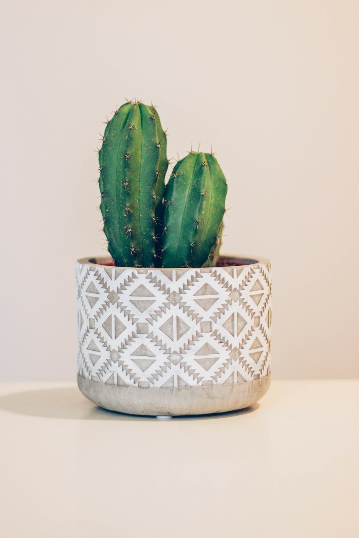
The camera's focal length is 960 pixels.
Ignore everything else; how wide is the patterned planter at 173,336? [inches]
4.8 inches
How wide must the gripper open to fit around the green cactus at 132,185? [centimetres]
4.2 centimetres
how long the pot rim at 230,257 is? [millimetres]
137 millimetres
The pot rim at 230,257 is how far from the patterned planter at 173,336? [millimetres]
117 millimetres
